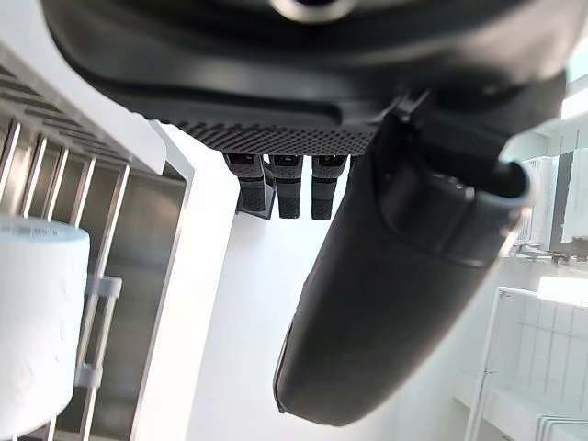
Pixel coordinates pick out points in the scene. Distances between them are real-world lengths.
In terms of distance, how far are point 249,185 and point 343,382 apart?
103 millimetres

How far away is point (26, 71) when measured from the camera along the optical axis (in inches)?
4.14

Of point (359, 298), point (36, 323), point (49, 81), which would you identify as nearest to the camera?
point (359, 298)

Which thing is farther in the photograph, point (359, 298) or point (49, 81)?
point (49, 81)

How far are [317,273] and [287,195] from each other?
103 mm

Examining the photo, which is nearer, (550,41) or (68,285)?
(550,41)

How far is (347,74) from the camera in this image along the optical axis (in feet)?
0.140

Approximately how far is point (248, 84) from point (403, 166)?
1.18 inches

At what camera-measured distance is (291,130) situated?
77mm

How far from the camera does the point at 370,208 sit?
2.07 inches

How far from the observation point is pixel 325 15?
0.117ft

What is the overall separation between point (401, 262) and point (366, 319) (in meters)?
0.016

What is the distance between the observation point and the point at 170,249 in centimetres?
37.5

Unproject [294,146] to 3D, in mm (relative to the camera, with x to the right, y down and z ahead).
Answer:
(-4, -28, 87)

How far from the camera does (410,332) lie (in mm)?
60

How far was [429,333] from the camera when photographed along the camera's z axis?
0.197 ft

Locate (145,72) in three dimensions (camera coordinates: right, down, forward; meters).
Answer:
(-0.026, -0.026, 0.044)

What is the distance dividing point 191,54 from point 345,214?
0.124 feet

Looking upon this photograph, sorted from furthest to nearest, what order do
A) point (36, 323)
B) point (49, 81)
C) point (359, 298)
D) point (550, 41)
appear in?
1. point (36, 323)
2. point (49, 81)
3. point (359, 298)
4. point (550, 41)

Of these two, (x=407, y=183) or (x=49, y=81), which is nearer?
(x=407, y=183)

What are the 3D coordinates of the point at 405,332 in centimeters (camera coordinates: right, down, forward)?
(2.2, 2.2, 6.0)

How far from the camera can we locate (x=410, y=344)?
62mm
